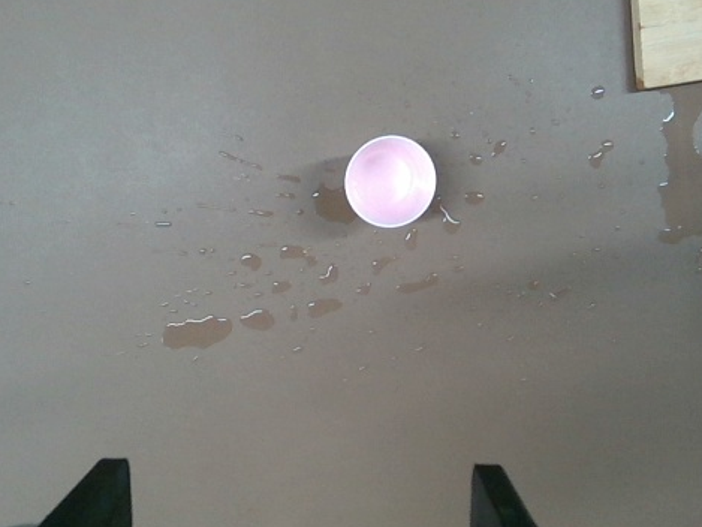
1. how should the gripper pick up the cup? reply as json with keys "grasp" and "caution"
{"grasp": "close the fingers gently on opposite sides of the cup, near the rim", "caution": "the surface around it is wet, so it may slip, and there could be liquid inside, so keep it upright"}
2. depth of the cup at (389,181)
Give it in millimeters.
520
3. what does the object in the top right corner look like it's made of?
light-coloured wood
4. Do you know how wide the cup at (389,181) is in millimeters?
79
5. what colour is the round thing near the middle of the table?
it's a pale pink with a whitish rim.
